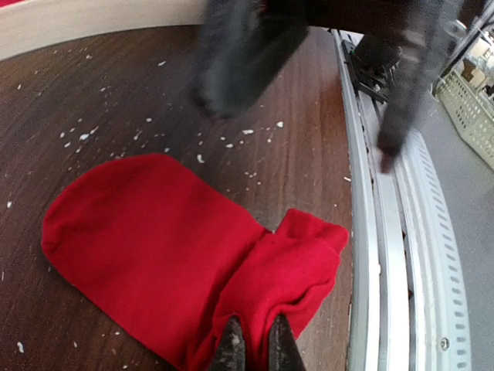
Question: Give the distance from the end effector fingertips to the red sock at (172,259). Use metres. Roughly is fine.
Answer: 0.05

